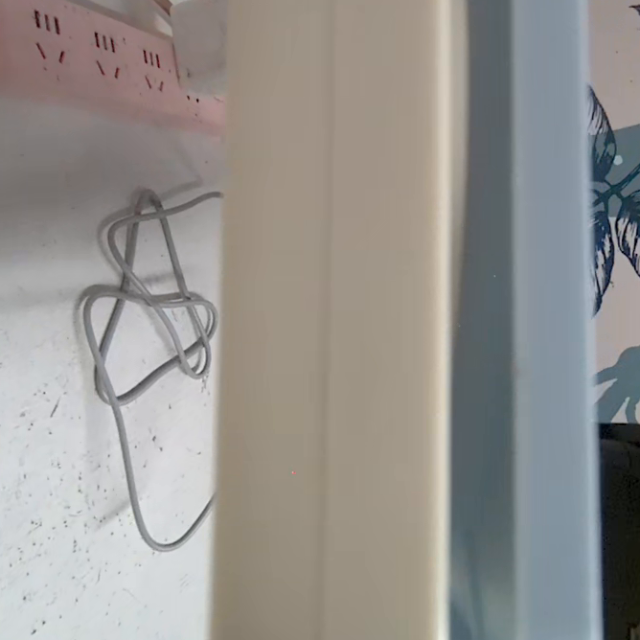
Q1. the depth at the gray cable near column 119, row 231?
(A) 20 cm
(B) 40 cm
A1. (B) 40 cm

